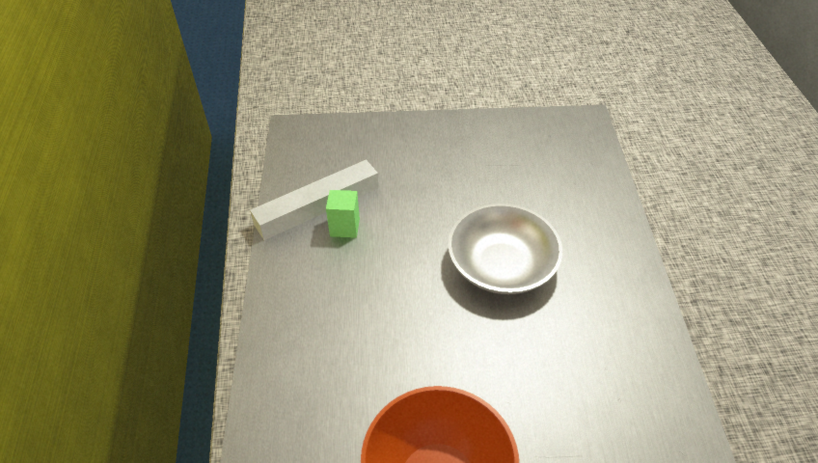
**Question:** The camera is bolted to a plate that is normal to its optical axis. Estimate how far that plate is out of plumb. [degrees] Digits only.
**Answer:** 49

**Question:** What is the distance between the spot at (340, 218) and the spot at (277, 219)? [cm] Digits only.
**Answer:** 6.4

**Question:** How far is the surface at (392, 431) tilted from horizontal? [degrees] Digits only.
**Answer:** 59

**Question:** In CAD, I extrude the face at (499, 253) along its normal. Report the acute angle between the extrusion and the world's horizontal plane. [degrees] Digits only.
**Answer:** 90

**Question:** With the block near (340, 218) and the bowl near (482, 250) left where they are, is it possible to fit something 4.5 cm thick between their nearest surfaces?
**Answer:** yes

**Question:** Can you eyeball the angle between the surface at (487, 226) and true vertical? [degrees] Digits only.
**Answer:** 49

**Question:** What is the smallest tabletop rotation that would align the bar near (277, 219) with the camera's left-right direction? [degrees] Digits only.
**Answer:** 33

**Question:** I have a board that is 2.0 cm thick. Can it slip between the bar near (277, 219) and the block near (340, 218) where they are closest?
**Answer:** no

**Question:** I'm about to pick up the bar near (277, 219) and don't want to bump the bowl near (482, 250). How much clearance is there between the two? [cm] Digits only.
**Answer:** 10.7

